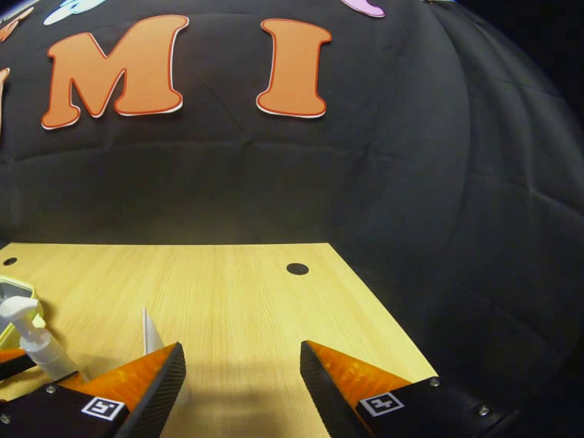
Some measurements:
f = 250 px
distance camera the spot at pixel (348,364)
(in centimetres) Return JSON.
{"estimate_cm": 11.1}
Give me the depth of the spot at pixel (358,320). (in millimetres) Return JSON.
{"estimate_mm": 419}
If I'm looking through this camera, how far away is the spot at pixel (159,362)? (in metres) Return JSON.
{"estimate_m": 0.101}
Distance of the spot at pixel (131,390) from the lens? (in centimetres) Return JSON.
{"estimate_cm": 6.7}
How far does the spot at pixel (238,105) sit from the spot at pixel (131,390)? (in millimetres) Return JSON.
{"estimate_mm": 554}
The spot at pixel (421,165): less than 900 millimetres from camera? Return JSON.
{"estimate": true}
